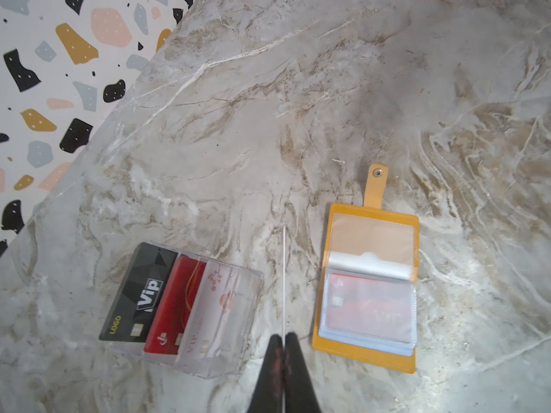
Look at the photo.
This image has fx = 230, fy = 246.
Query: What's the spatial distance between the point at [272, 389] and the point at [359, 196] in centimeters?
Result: ~26.3 centimeters
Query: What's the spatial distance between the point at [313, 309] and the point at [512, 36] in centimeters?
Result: ~46.2 centimeters
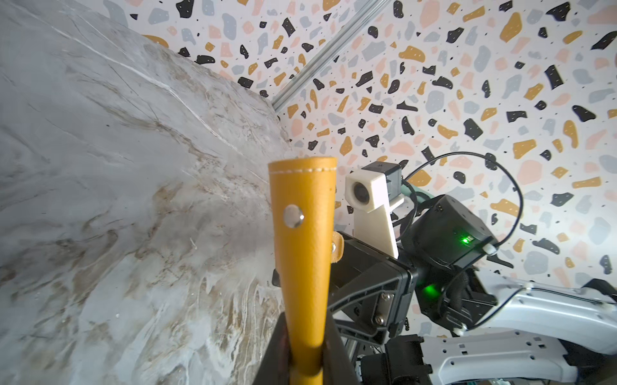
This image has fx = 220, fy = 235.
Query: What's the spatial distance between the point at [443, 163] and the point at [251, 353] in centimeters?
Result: ~67.3 centimeters
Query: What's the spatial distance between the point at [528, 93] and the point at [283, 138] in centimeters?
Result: ~67.0 centimeters
